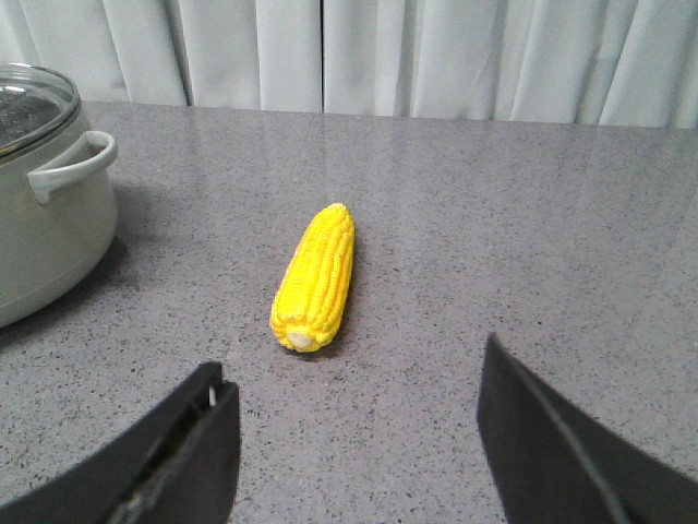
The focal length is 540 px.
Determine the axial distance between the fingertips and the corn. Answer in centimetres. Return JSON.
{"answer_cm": 24.9}

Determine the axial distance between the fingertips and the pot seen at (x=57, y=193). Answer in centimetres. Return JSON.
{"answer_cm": 27.3}

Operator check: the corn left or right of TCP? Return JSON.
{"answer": "left"}

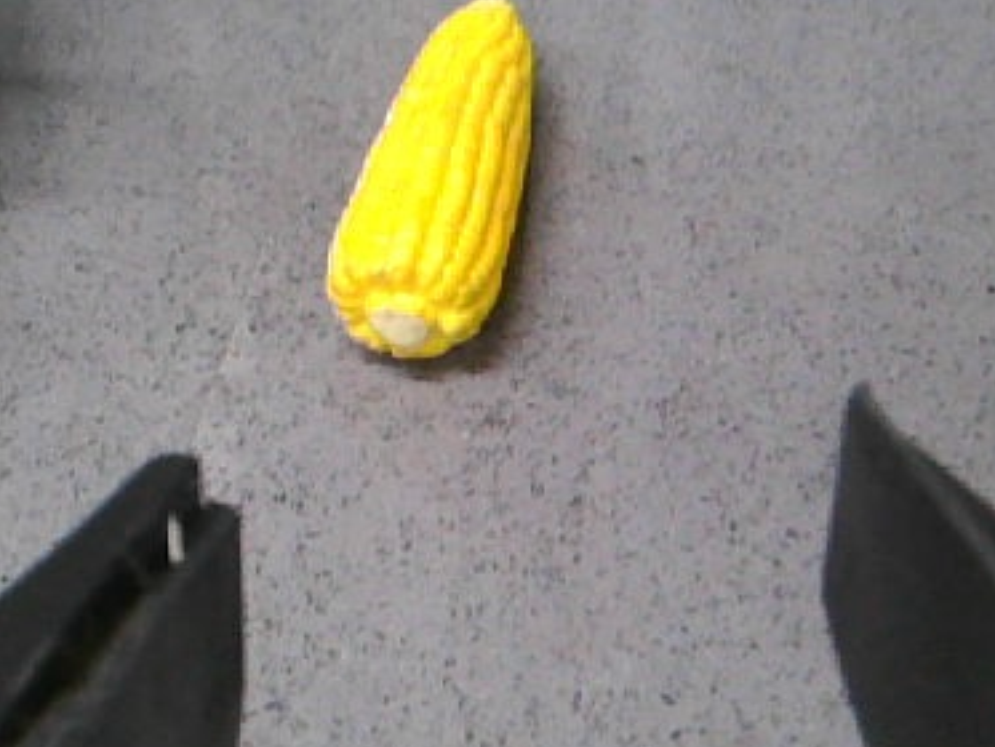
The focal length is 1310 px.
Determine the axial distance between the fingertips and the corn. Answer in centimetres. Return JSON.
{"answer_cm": 25.6}

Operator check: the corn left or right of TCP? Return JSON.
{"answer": "left"}

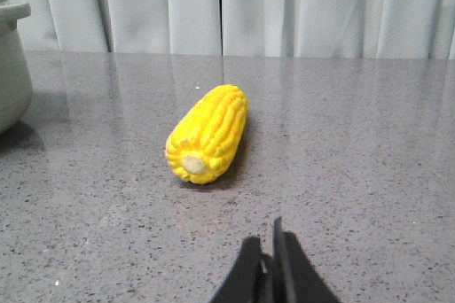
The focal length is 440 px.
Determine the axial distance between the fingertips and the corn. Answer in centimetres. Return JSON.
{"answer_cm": 19.9}

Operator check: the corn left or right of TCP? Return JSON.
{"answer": "left"}

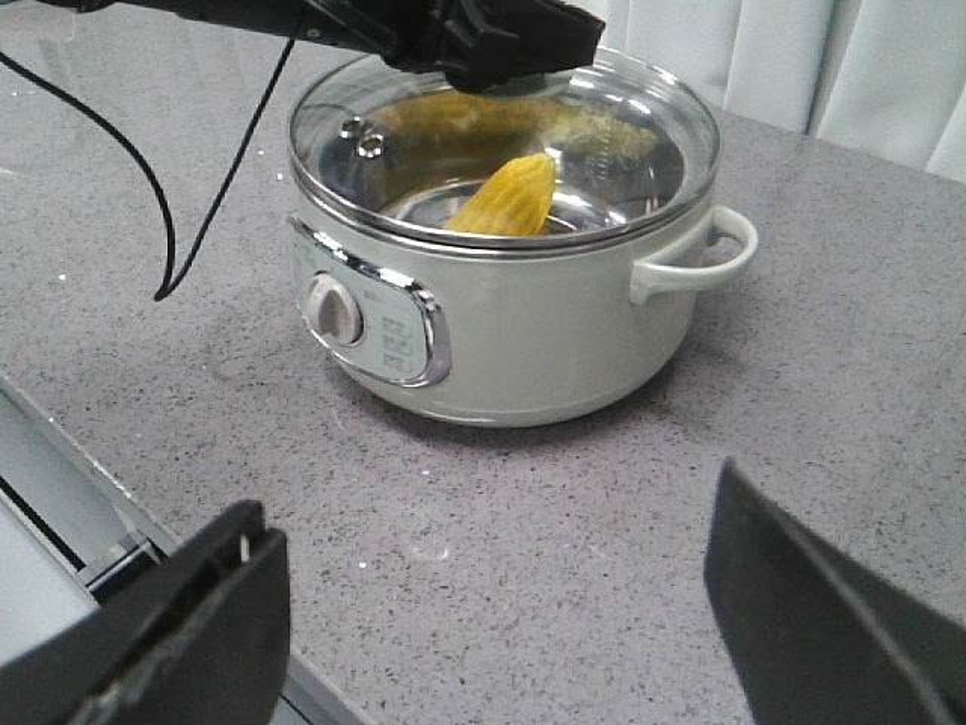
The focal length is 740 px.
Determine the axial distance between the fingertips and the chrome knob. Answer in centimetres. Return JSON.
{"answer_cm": 26.2}

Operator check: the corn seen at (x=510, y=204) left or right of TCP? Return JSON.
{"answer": "right"}

